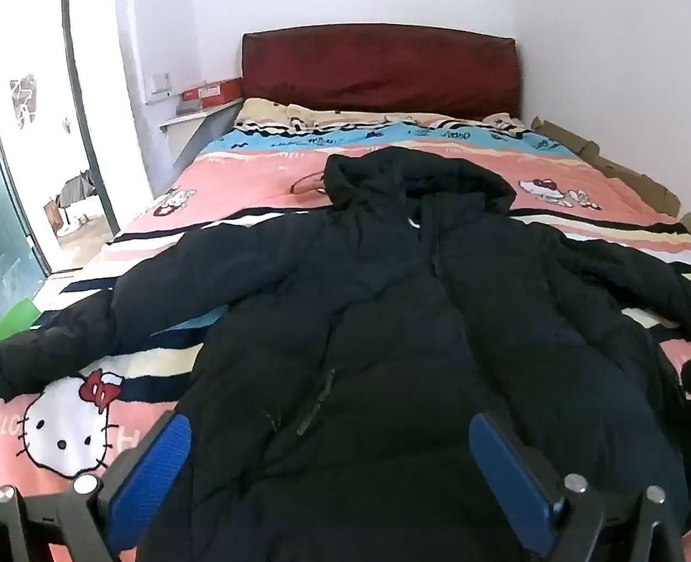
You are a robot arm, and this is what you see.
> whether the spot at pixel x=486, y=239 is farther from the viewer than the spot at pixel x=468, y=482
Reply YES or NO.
YES
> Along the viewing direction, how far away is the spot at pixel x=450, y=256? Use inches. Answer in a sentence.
The spot at pixel x=450, y=256 is at a depth of 17.5 inches.
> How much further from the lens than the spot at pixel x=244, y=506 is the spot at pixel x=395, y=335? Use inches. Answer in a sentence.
Along the optical axis, the spot at pixel x=395, y=335 is offset behind the spot at pixel x=244, y=506 by 5.3 inches.
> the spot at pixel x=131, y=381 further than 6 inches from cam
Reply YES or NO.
YES
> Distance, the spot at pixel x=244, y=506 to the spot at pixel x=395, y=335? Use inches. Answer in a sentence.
The actual distance between the spot at pixel x=244, y=506 and the spot at pixel x=395, y=335 is close to 7.5 inches.
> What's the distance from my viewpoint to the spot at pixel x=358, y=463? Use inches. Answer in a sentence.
Along the camera's viewing axis, the spot at pixel x=358, y=463 is 7.4 inches out.
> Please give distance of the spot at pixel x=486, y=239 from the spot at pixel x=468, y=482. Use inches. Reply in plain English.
Straight-line distance, the spot at pixel x=486, y=239 to the spot at pixel x=468, y=482: 14.7 inches.
